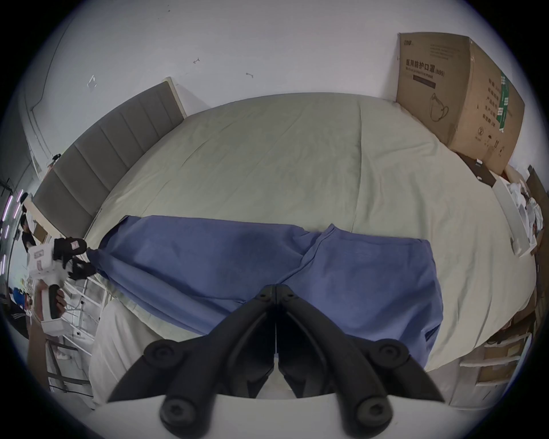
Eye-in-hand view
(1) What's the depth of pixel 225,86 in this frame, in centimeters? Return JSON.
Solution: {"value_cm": 80.5}
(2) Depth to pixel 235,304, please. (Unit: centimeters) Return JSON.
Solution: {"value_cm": 17.3}
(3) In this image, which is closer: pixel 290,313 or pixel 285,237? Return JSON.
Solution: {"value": "pixel 290,313"}
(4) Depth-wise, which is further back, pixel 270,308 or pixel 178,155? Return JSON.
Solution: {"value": "pixel 178,155"}
